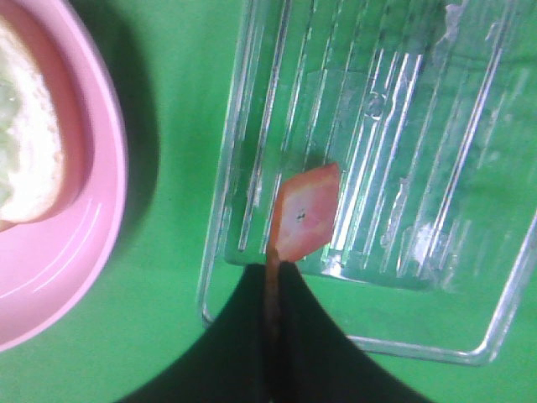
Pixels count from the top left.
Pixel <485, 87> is 0.000 meters above the table.
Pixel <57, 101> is 0.021 meters above the table.
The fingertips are 0.090 meters off the table.
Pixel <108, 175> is 0.016 meters above the table.
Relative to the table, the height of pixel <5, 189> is 0.023 meters.
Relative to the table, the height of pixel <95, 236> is 0.016 meters.
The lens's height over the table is 0.195 meters.
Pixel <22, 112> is 0.024 meters above the table.
